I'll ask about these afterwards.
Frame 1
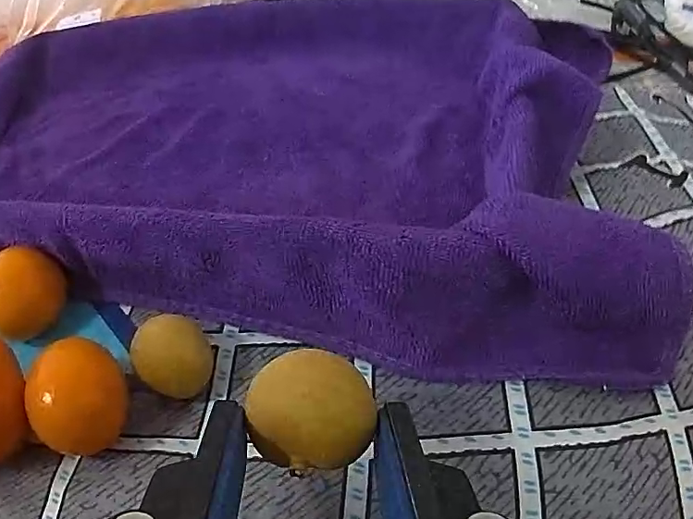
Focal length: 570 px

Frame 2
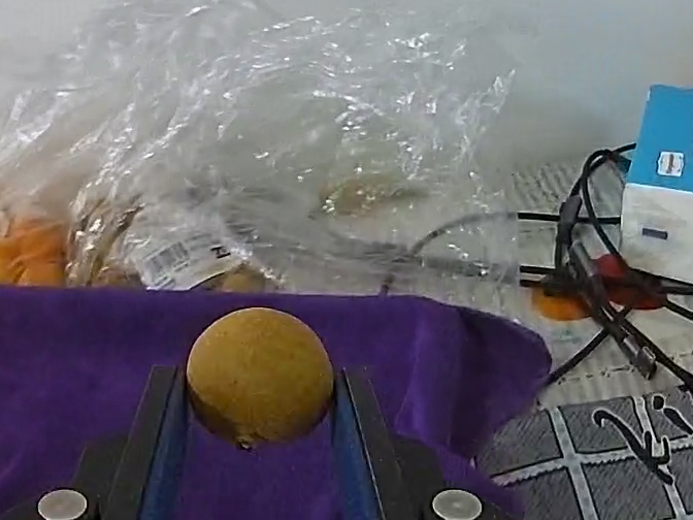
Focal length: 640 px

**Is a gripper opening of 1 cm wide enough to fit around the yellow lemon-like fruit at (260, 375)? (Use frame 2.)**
Nope

